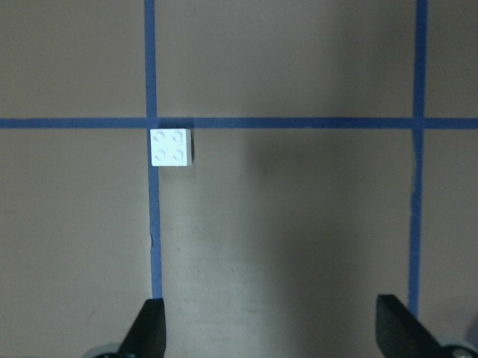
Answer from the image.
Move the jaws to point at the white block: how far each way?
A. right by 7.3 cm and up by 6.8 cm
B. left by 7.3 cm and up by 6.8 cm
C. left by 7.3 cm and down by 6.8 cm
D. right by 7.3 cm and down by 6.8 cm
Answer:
B
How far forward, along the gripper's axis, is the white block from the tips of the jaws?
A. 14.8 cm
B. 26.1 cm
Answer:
A
